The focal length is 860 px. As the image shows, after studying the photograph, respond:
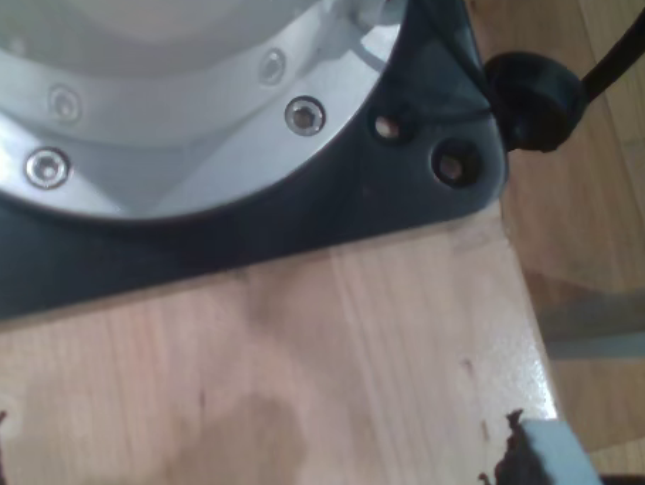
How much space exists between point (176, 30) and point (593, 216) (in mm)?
1038

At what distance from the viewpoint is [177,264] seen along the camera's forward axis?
18.2 cm

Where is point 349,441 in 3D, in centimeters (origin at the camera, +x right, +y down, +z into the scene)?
(0.6, 4.3, 18.9)

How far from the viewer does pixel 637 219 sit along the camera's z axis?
3.637 feet

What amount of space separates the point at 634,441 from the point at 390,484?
0.926m

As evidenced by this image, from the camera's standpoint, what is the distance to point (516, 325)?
19.9 cm

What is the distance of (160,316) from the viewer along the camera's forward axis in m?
0.184

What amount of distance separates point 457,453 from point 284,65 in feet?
0.302

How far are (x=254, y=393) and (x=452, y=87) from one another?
0.268ft

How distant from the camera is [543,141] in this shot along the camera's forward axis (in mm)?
204

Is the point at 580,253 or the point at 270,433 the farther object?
the point at 580,253

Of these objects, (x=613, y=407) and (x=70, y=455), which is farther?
(x=613, y=407)

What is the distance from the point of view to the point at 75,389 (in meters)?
0.179

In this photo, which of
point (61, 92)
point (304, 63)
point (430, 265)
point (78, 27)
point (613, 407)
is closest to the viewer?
point (78, 27)

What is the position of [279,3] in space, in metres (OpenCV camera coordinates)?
(-0.006, -0.036, 0.131)

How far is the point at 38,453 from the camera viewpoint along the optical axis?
0.579 feet

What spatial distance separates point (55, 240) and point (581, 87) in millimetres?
123

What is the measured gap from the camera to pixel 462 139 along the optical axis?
197 mm

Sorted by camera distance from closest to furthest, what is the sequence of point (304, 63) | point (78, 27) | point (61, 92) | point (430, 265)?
point (78, 27) → point (61, 92) → point (304, 63) → point (430, 265)

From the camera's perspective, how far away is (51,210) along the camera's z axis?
17.1 cm

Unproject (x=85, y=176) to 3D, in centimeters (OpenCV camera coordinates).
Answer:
(-4.7, -1.3, 17.1)

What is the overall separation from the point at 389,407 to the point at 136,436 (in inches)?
2.14
